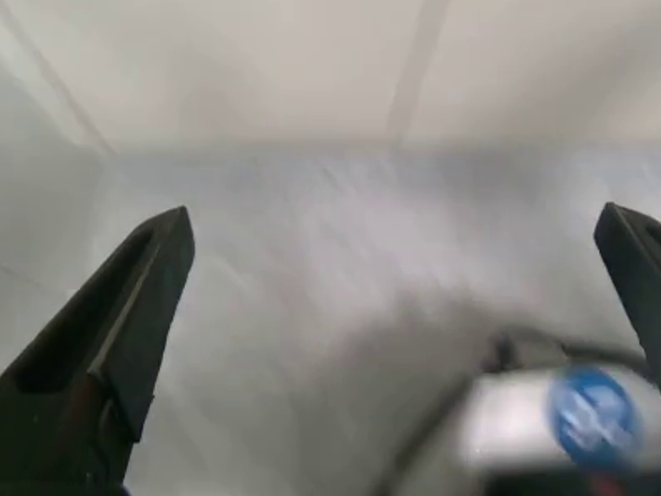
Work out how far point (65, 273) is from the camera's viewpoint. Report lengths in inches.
About 29.3 in.

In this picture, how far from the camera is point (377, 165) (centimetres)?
About 90.3 cm.

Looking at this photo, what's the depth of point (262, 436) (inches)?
About 31.0 in.

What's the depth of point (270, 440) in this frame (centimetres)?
About 78.6 cm.

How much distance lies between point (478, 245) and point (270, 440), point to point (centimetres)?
About 44.6 cm.

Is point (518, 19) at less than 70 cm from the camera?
Yes.

